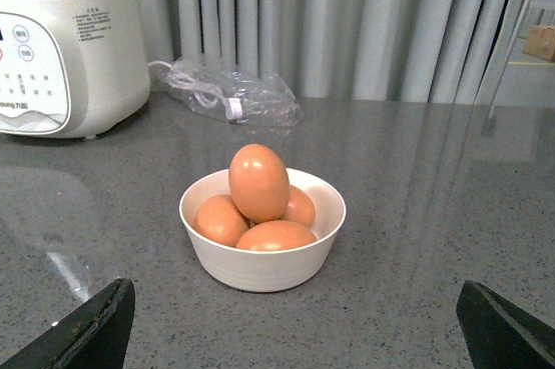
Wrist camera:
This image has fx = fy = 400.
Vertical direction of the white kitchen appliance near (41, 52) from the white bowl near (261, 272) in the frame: up
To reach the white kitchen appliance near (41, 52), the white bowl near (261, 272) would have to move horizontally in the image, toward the left.
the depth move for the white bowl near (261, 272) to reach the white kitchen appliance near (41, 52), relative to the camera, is farther
